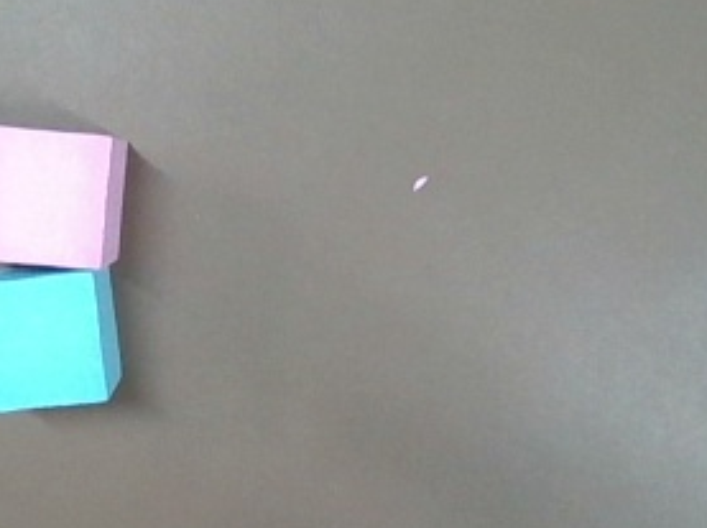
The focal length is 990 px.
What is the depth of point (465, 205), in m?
0.499
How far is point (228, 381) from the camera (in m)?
0.515
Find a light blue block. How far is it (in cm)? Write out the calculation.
Pixel: (42, 325)
Edge pixels: (36, 271), (50, 405)
Span in pixels = sqrt((50 - 36)^2 + (405 - 271)^2) = 135 px
Physical span: about 6.2 cm
Distance = focal length * physical span / span in pixels = 990 * 6.2 / 135 = 45.5 cm
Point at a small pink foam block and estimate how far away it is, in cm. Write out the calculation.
Pixel: (42, 190)
Edge pixels: (37, 263), (48, 131)
Span in pixels = sqrt((48 - 37)^2 + (263 - 131)^2) = 132 px
Physical span: about 5.8 cm
Distance = focal length * physical span / span in pixels = 990 * 5.8 / 132 = 43.5 cm
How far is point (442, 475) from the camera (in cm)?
52.7
